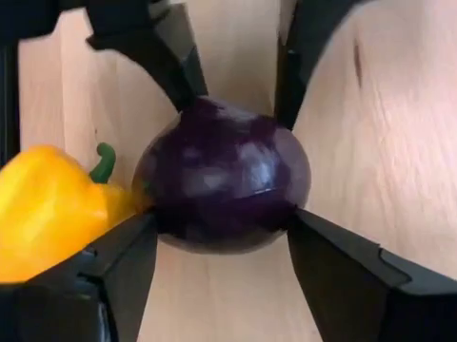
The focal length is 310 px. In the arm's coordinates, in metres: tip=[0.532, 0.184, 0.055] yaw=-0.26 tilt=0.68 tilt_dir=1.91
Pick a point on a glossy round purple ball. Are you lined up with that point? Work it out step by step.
Glossy round purple ball: at (223, 178)
Where the gripper would land if lowered straight down: (223, 223)
Offset right in the picture ≈ 0.011 m
Offset up in the picture ≈ 0.011 m
Picture right, in the arm's axes = (cos(yaw), sin(yaw)) = (cos(-0.26), sin(-0.26)) = (0.966, -0.257)
Picture up, in the arm's axes = (-sin(yaw), cos(yaw)) = (0.257, 0.966)
Move = offset right * picture right + offset up * picture up = 0.011 * (0.966, -0.257) + 0.011 * (0.257, 0.966) = (0.013, 0.008) m
Goal = tip + move = (0.532, 0.184) + (0.013, 0.008) = (0.545, 0.192) m
Length of the move = sqrt(0.013^2 + 0.008^2) = 0.015 m
Lined up (within 0.02 m)? 0.015 < 0.02, so yes
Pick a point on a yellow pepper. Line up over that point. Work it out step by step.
Yellow pepper: at (43, 214)
Where the gripper would land if lowered straight down: (223, 223)
Offset right in the picture ≈ -0.067 m
Offset up in the picture ≈ 0.004 m
Picture right, in the arm's axes = (cos(yaw), sin(yaw)) = (cos(-0.26), sin(-0.26)) = (0.966, -0.257)
Picture up, in the arm's axes = (-sin(yaw), cos(yaw)) = (0.257, 0.966)
Move = offset right * picture right + offset up * picture up = -0.067 * (0.966, -0.257) + 0.004 * (0.257, 0.966) = (-0.064, 0.021) m
Goal = tip + move = (0.532, 0.184) + (-0.064, 0.021) = (0.468, 0.205) m
Length of the move = sqrt((-0.064)^2 + 0.021^2) = 0.067 m
Lined up before the move (within 0.02 m)? 0.067 >= 0.02, so no
